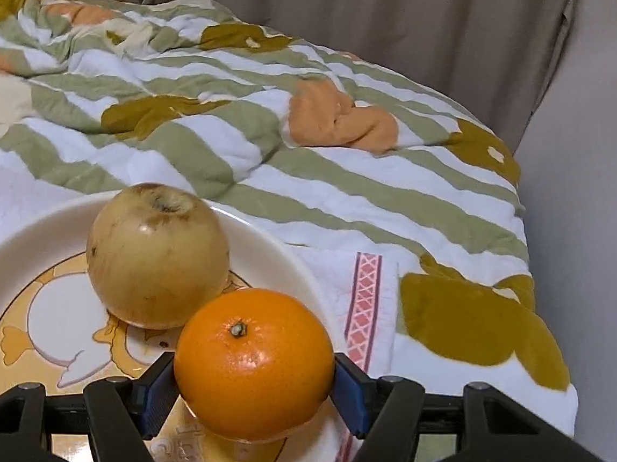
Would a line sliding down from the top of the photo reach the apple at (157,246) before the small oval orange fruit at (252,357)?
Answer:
yes
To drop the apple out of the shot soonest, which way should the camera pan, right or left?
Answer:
right
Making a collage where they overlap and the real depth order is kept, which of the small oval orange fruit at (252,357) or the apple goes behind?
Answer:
the apple
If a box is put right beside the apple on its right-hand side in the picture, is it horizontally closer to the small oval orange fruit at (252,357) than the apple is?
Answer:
yes
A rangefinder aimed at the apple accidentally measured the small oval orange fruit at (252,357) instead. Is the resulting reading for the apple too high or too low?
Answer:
too low
